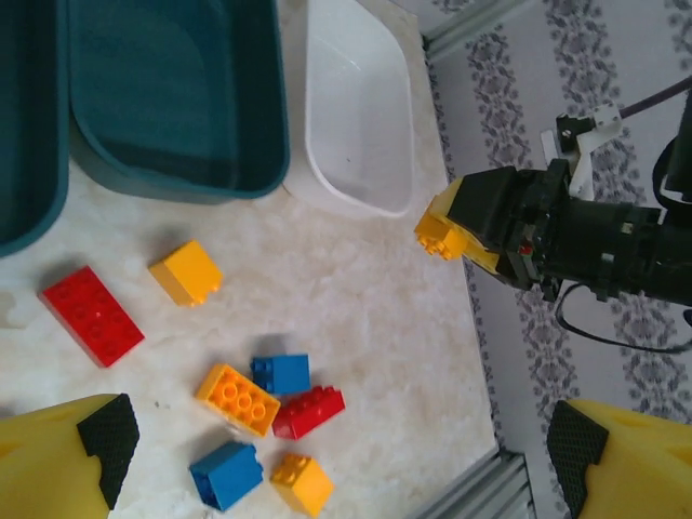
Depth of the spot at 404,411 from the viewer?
50.7 cm, roughly.
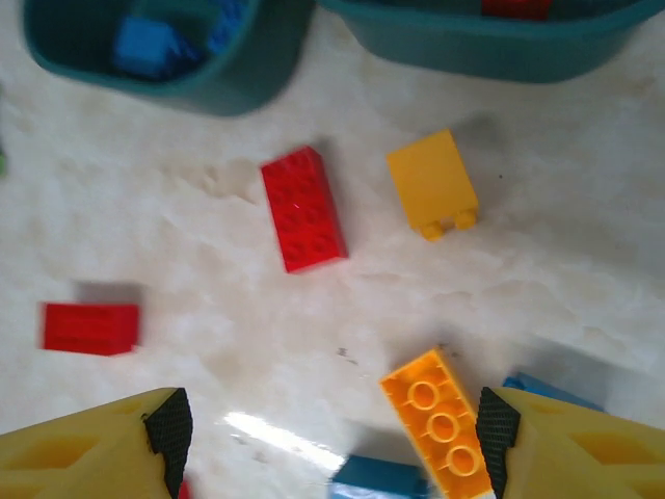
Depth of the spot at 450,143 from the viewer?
18.3 cm, roughly.
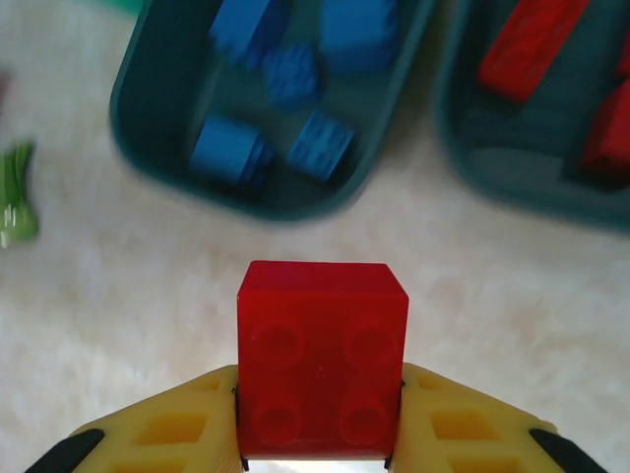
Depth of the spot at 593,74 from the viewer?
22.3 cm, roughly.
